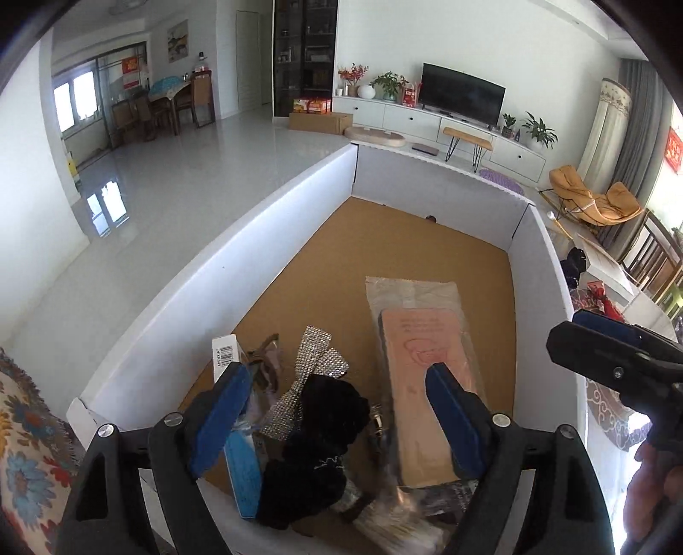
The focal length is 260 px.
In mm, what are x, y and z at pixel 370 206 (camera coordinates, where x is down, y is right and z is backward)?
(-146, 58, -410)

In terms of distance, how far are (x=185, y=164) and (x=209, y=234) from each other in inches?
53.30

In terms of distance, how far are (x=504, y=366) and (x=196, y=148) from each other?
3213 millimetres

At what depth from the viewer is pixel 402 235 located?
36.5cm

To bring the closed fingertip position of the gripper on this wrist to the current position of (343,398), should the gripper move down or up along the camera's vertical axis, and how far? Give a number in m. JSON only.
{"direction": "down", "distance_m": 0.027}

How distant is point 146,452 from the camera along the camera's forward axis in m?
0.054

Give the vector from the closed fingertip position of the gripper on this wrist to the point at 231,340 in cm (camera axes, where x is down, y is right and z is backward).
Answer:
(0.1, -8.2, -6.8)

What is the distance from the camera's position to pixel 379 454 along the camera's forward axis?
0.172m

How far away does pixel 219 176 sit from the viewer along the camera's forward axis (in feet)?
5.914

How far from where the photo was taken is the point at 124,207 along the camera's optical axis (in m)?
1.588

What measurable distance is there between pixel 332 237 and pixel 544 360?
0.296 metres

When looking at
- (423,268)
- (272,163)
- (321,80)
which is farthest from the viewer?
(321,80)

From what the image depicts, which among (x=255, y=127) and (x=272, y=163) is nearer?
(x=272, y=163)

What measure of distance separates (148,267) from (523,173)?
3.300 m

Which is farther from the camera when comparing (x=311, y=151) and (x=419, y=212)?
(x=311, y=151)

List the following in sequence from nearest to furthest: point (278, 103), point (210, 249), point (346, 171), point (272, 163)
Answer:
point (210, 249)
point (346, 171)
point (272, 163)
point (278, 103)

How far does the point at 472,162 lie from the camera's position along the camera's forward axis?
217.1cm

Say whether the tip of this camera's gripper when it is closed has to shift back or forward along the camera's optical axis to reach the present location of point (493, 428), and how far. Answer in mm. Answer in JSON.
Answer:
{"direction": "back", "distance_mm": 67}

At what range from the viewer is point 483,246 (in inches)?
14.41

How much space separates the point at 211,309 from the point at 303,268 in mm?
131

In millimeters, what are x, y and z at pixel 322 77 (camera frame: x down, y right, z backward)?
(-2498, -131, -2238)

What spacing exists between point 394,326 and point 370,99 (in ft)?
9.714

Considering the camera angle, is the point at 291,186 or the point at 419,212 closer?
the point at 291,186

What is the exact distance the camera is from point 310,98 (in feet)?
7.510

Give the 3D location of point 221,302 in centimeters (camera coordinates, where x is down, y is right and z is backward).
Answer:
(0.6, -9.9, -21.7)

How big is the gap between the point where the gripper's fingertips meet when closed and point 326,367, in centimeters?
5.0

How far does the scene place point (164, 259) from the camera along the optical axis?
1.216 m
